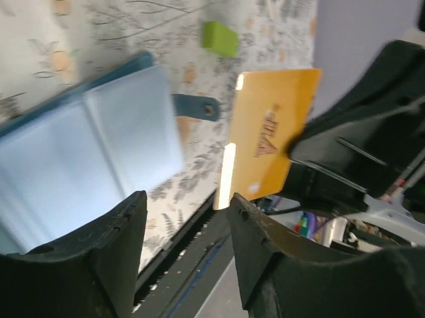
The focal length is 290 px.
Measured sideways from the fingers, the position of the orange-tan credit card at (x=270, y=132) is 4.6 centimeters to the right.
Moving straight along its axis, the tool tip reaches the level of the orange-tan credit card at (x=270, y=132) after 3.1 centimeters.
